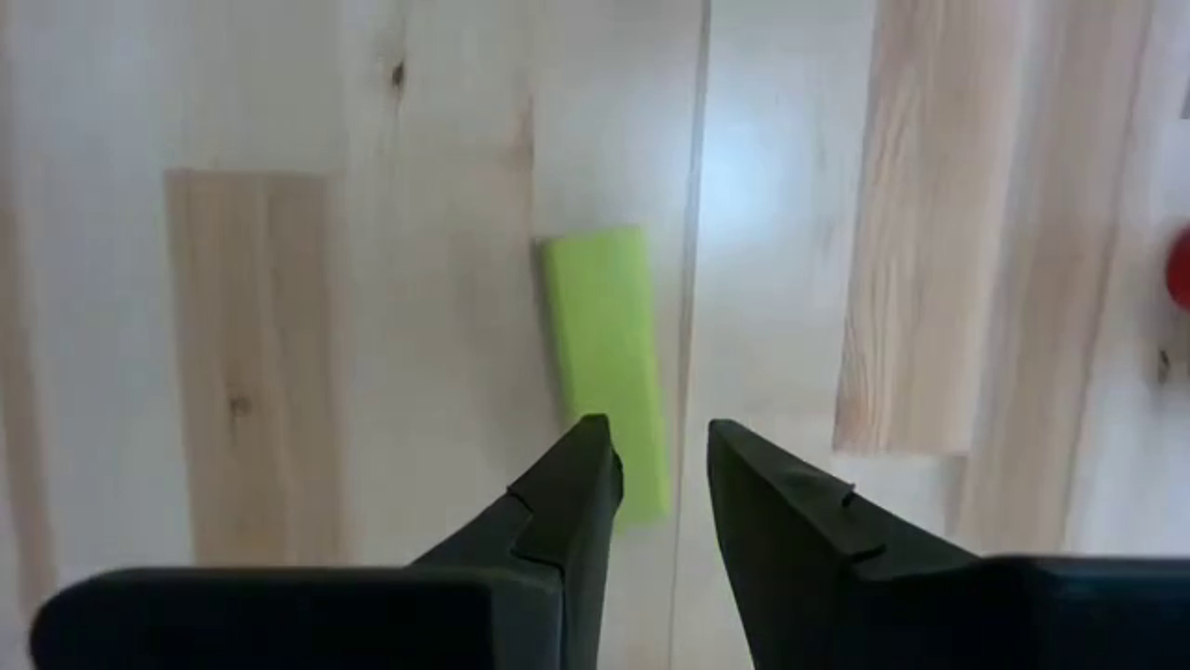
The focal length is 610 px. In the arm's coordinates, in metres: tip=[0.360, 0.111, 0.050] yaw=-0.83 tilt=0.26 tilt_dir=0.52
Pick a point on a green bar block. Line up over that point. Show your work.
Green bar block: at (605, 363)
Spot straight below the gripper: (638, 391)
Gap right in the image: about -0.008 m
Gap up in the image: about 0.007 m
Image right, in the arm's axes = (cos(yaw), sin(yaw)) = (cos(-0.83), sin(-0.83)) = (0.675, -0.738)
Image up, in the arm's axes = (-sin(yaw), cos(yaw)) = (0.738, 0.675)
Move = gap right * image right + gap up * image up = -0.008 * (0.675, -0.738) + 0.007 * (0.738, 0.675) = (0.000, 0.011) m
New position = tip + move = (0.360, 0.111) + (0.000, 0.011) = (0.360, 0.122) m
Length of the move = sqrt(0.000^2 + 0.011^2) = 0.011 m
Already lined up (within 0.02 m)? 0.011 < 0.02, so yes
